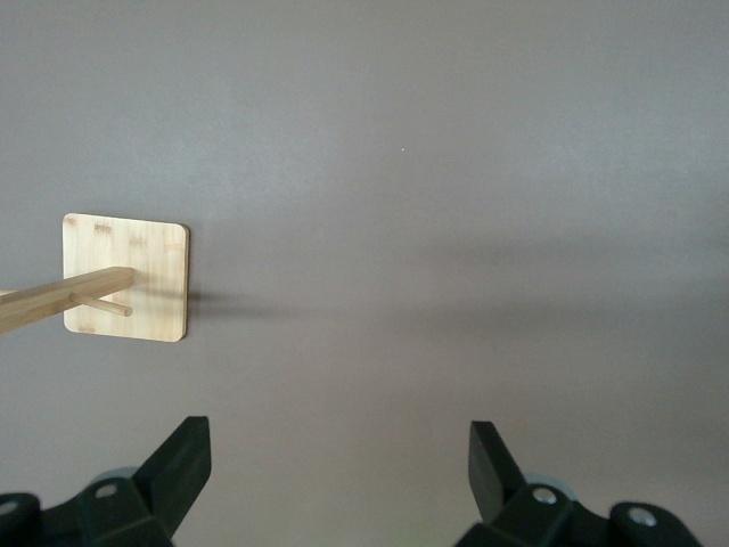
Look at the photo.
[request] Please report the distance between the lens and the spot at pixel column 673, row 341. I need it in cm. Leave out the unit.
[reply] 61.0
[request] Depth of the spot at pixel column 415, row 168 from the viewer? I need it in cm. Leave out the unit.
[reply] 57.1
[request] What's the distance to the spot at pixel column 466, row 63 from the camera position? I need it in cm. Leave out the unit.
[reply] 55.0
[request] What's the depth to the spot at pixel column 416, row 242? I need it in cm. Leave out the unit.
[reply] 58.7
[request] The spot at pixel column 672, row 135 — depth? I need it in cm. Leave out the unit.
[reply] 56.7
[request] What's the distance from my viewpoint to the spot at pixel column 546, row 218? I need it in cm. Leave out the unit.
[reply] 58.3
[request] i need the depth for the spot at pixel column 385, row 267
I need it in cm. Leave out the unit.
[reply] 59.2
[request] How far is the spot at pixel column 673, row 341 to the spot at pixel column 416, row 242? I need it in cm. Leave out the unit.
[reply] 38.8
